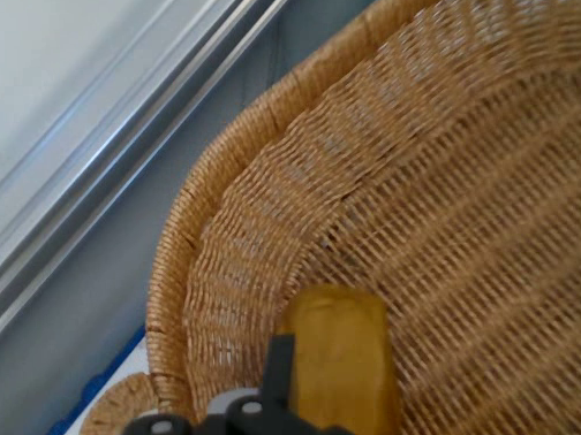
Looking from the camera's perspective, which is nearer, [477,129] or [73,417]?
[477,129]

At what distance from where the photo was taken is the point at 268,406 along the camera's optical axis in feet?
0.429

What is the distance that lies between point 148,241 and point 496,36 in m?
0.387

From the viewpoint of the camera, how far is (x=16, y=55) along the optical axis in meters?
0.497

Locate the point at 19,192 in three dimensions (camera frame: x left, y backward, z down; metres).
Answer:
(0.189, -0.499, -0.017)

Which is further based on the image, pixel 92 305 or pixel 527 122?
pixel 92 305

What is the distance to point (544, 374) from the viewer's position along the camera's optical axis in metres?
0.329

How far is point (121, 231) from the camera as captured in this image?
0.615 metres

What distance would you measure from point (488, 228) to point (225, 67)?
267mm

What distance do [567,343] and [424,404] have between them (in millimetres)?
75

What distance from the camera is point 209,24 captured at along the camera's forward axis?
0.517 meters

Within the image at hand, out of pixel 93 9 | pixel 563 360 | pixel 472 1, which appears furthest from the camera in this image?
pixel 93 9

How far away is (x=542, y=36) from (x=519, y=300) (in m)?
0.150

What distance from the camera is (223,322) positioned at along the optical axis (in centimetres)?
36.5

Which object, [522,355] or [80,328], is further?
[80,328]

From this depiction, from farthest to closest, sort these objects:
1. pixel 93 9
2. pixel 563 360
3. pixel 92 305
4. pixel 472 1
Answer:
pixel 92 305 > pixel 93 9 > pixel 472 1 > pixel 563 360

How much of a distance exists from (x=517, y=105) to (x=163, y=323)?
226mm

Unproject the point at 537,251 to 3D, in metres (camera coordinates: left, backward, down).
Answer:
(-0.127, -0.354, 0.017)

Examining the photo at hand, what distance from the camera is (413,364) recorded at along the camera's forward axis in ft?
1.147

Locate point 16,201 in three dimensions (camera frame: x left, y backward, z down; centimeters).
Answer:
(19.0, -49.7, -1.1)

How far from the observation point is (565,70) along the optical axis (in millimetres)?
385

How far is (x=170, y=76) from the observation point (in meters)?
0.508

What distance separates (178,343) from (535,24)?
25.5 centimetres
